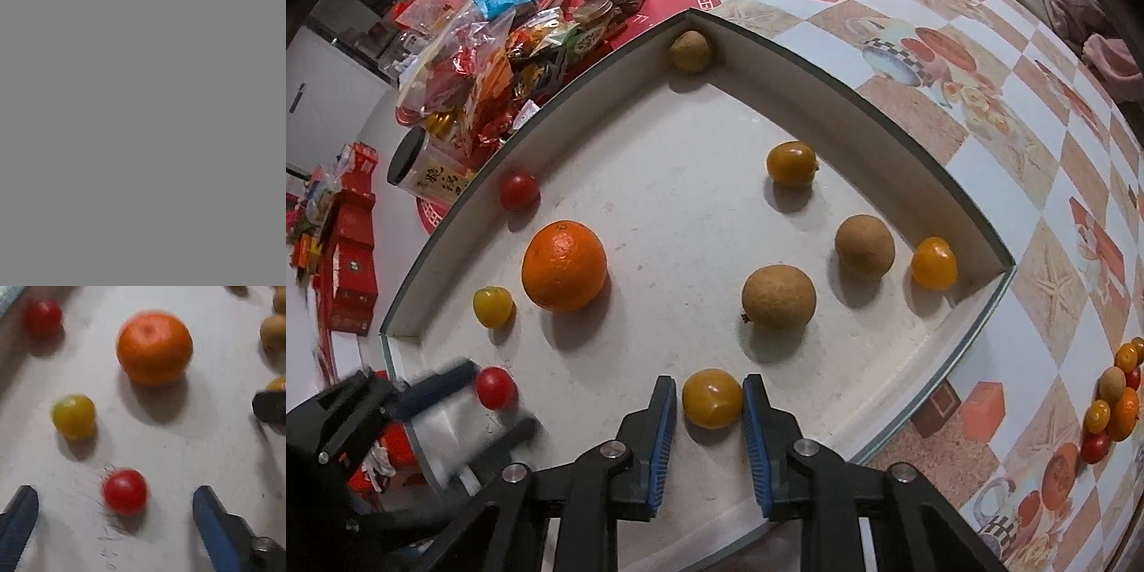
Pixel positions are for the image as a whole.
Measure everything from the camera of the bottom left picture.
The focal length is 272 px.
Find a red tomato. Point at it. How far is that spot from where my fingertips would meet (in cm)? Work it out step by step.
Where the fingertips would meet: at (114, 489), depth ≈ 13.1 cm
Red tomato: at (124, 492), depth ≈ 11.4 cm
Forward = object depth - fingertip depth = 11.4 - 13.1 = -1.7 cm
Right of the fingertips ≈ 0.4 cm
Down from the fingertips ≈ -0.3 cm
Straight-line distance = √(forward² + right² + down²) = √((-1.7)² + 0.4² + (-0.3)²) = 1.8 cm
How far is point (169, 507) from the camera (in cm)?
12.9
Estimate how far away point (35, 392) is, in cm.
14.7
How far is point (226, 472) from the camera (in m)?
0.135
